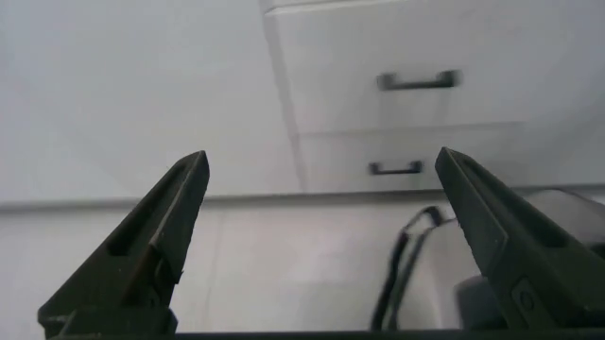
camera range to pixel (104, 58) (cm): 42
depth to pixel (312, 129) (cm): 54
spatial distance pixel (232, 53) to pixel (312, 129) (cm): 19
camera range to pixel (323, 38) (cm): 39
farther from viewpoint pixel (314, 288) vs pixel (232, 53): pixel (314, 288)
